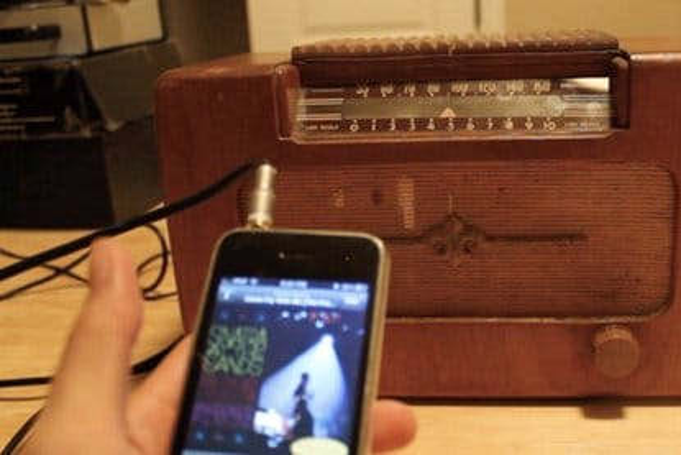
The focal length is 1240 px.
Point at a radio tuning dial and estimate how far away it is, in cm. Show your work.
Location: (616, 350)
Opposite edges: (611, 324), (622, 376)
Apparent size = sqrt((622 - 611)**2 + (376 - 324)**2) = 53 px
True size ~ 2.8 cm
Distance = focal length * true size / apparent size = 1240 * 2.8 / 53 = 65.5 cm
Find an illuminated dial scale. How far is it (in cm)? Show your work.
Location: (455, 107)
Opposite edges: (297, 114), (609, 104)
Apparent size = sqrt((609 - 297)**2 + (114 - 104)**2) = 312 px
True size ~ 16.5 cm
Distance = focal length * true size / apparent size = 1240 * 16.5 / 312 = 65.6 cm
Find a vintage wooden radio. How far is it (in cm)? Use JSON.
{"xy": [506, 199], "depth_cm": 65.2}
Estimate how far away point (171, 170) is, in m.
0.657
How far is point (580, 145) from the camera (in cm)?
63.8
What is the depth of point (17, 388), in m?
0.708
